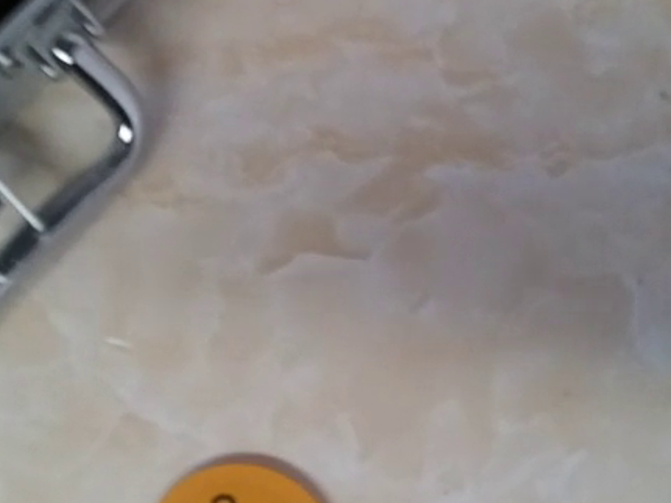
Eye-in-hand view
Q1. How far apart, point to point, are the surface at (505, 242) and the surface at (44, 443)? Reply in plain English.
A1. Close to 13 centimetres.

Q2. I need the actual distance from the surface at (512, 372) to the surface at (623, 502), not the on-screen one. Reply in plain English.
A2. Best guess: 5 centimetres.

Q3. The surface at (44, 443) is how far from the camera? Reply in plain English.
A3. I'd say 20 centimetres.

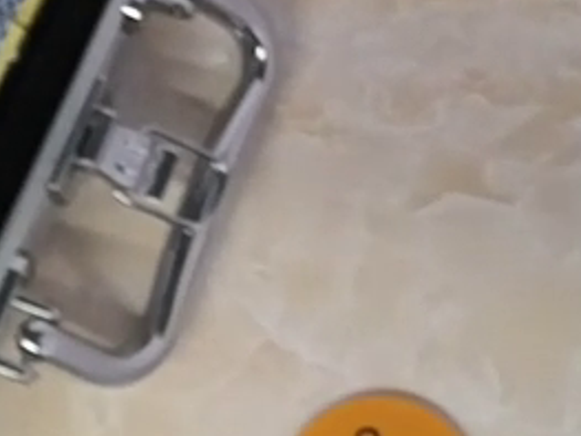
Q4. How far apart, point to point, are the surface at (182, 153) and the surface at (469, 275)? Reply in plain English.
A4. Close to 8 centimetres.

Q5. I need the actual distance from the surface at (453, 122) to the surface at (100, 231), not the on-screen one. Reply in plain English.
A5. Best guess: 10 centimetres.

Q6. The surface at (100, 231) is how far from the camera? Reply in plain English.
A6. I'd say 28 centimetres.

